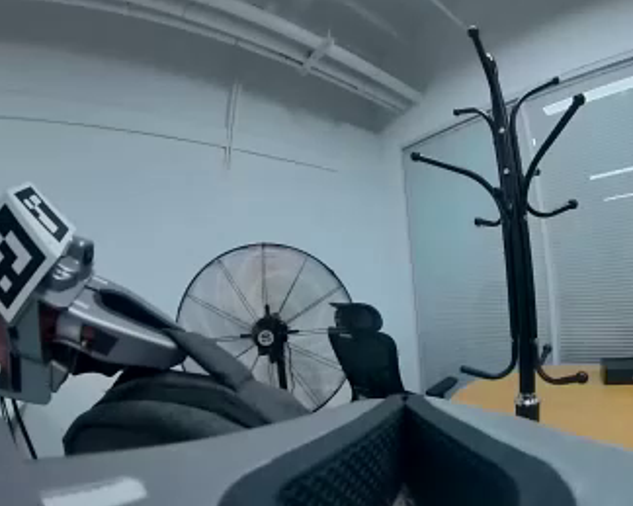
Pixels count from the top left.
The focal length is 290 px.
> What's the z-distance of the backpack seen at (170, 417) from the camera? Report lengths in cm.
19.5
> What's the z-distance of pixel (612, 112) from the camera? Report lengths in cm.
95.0
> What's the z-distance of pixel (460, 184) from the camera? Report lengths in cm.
185.1
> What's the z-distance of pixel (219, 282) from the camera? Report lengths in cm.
122.1
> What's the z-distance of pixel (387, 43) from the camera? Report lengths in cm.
225.8
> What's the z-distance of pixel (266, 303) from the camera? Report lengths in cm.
127.9
